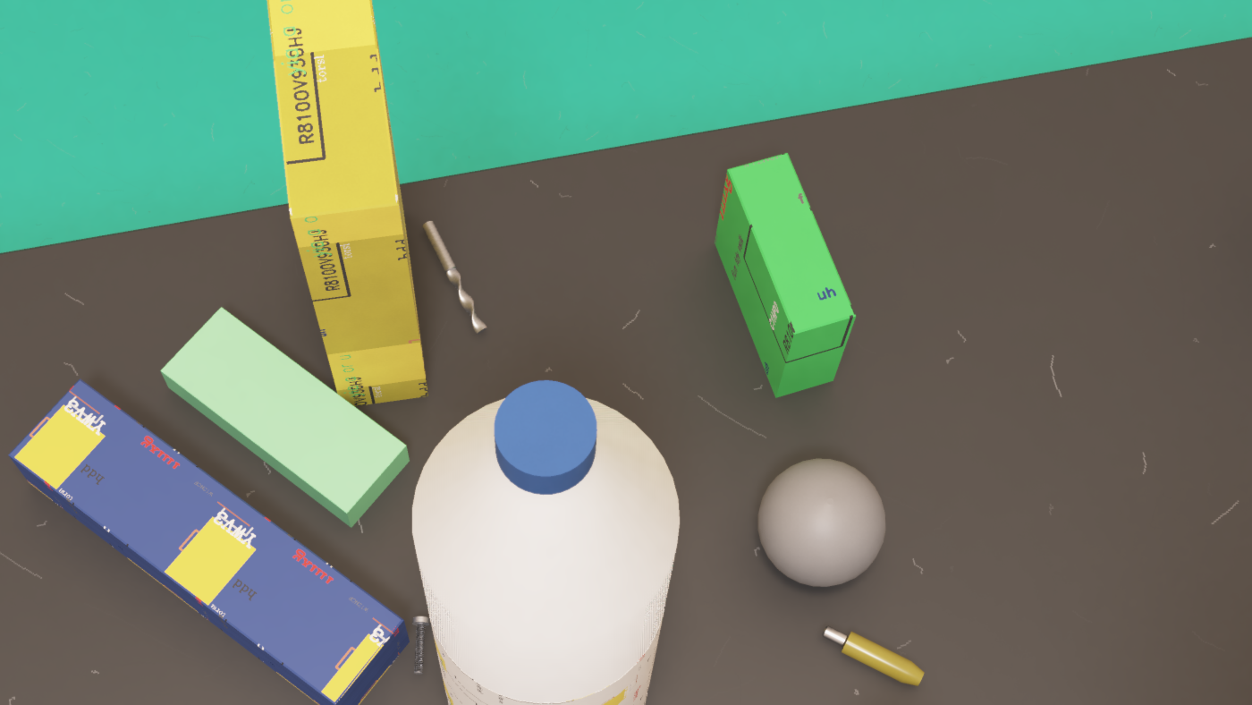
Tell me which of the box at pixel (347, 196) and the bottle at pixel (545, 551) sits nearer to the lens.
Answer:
The bottle.
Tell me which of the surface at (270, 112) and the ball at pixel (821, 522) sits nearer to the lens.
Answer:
The ball at pixel (821, 522).
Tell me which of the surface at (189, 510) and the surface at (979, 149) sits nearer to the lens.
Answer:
The surface at (189, 510).
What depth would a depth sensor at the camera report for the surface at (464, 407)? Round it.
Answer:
Approx. 0.88 m.
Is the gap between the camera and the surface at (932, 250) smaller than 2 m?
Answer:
Yes.
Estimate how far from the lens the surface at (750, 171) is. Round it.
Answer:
Approx. 0.85 m.
